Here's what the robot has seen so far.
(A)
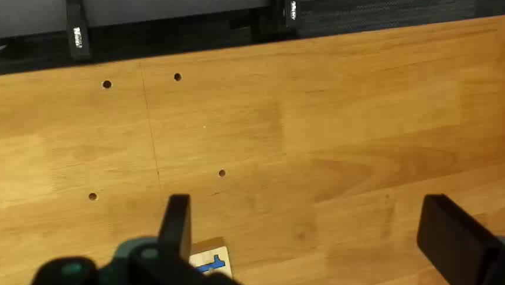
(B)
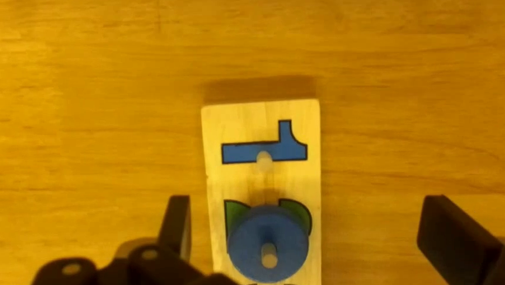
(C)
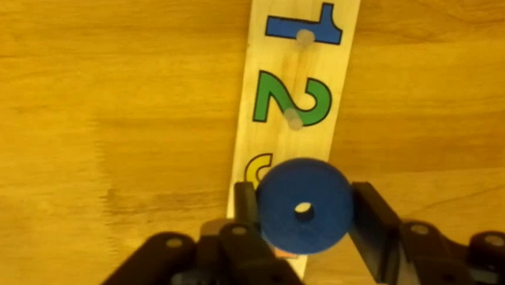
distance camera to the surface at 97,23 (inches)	8.9
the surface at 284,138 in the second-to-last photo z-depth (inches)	7.8
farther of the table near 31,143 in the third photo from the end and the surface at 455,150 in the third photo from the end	surface at 455,150 in the third photo from the end
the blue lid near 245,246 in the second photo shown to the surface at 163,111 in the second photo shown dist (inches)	2.9
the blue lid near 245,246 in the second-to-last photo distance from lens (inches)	7.7
